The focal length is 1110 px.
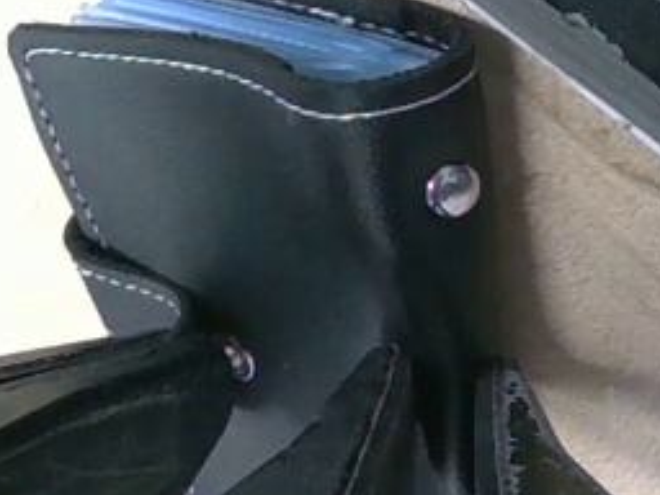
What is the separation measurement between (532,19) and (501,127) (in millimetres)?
17

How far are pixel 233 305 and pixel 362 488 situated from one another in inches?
2.77

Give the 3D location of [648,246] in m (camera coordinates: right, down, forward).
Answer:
(0.037, 0.000, 0.126)

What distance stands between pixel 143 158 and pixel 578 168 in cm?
6.4

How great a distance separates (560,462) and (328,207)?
0.159ft

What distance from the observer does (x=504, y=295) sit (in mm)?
146

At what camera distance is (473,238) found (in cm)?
13.5

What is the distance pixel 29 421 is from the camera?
5.73 inches

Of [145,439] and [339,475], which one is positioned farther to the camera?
[145,439]

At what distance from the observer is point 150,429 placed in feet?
0.527

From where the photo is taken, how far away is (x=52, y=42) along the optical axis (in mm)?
160

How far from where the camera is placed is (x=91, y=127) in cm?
16.5

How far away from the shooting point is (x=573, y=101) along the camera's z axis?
12.3cm

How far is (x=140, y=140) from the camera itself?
0.158 metres

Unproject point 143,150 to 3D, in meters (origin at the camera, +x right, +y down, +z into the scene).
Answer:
(-0.025, -0.014, 0.160)

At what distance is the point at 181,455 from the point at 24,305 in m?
0.106

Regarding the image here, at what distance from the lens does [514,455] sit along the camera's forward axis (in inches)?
4.04

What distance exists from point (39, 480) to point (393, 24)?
7.2 cm

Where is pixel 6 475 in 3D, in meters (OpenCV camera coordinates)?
(-0.038, 0.028, 0.143)
